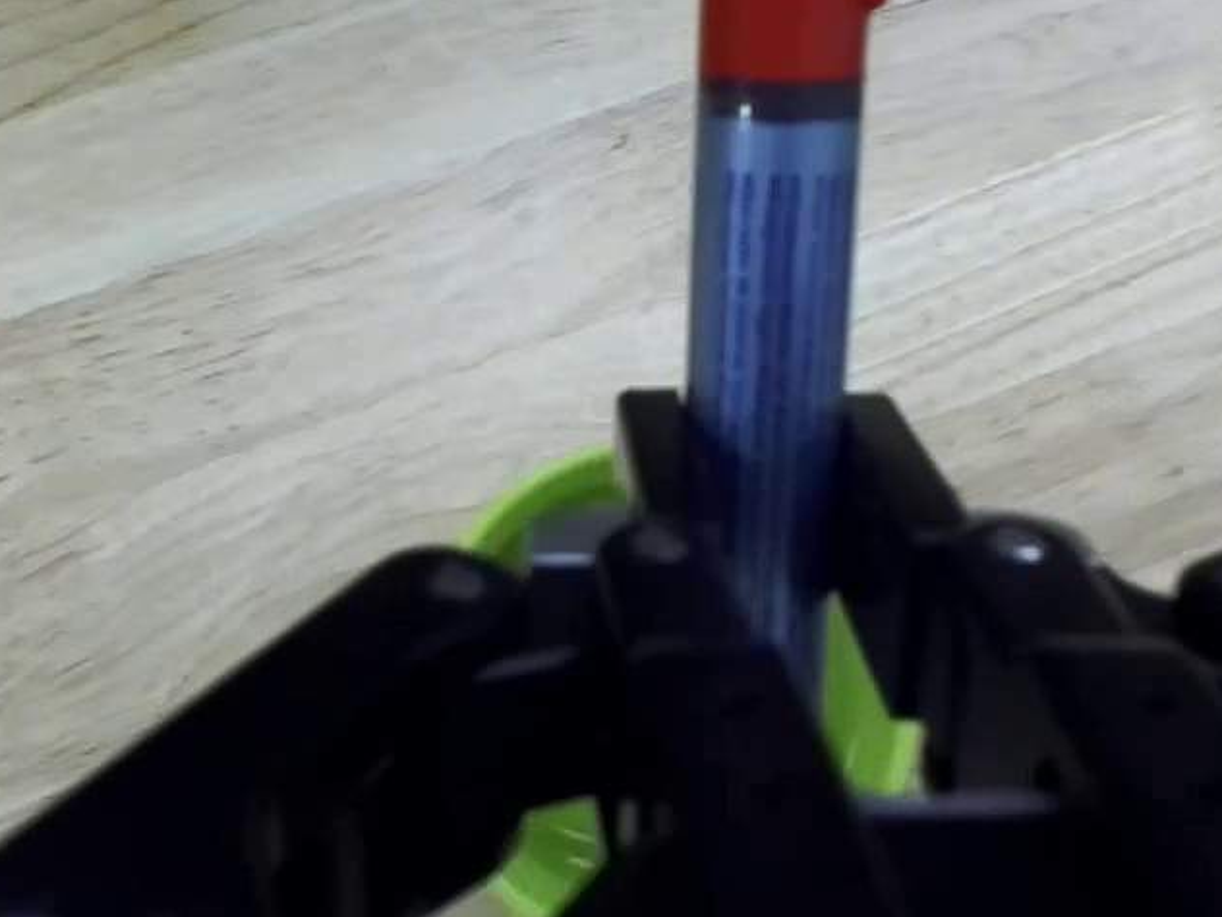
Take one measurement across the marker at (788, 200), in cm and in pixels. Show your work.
Physical size ≈ 1.7 cm
Opposite edges: (695, 195), (853, 205)
Apparent size = √((853 - 695)² + (205 - 195)²) = 158 px
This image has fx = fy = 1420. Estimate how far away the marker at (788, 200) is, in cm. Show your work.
Distance = focal length × physical size / apparent size = 1420 × 1.7 / 158 = 15.3 cm
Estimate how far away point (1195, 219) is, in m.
0.357
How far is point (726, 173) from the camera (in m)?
0.153
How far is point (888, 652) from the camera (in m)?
0.144
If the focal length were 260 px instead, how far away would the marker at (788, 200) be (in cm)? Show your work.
Distance = focal length × physical size / apparent size = 260 × 1.7 / 158 = 2.8 cm
